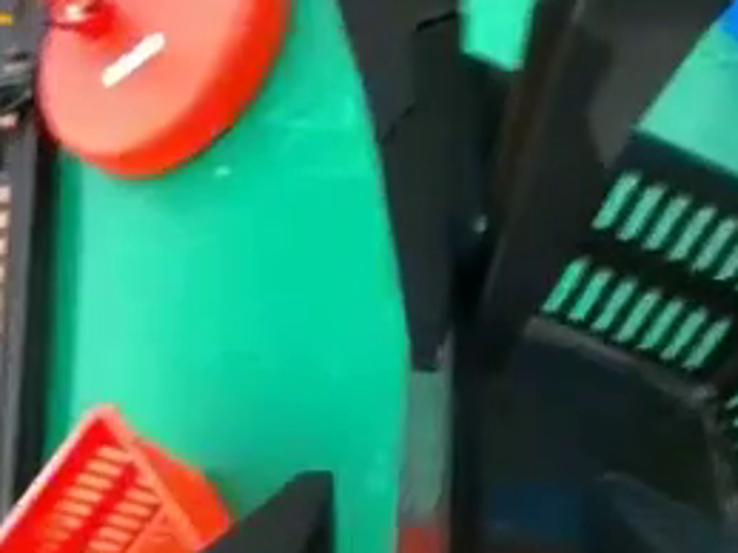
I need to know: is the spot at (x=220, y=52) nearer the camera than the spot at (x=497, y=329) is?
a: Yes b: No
b: No
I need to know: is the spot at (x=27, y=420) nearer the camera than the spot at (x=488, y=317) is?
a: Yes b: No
b: No
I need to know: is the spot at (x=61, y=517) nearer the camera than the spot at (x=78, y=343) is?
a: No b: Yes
b: Yes
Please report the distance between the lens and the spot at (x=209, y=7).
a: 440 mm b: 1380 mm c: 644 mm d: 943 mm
a: 440 mm
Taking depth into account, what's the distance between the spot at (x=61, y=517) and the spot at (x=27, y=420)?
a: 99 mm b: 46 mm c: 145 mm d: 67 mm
a: 99 mm
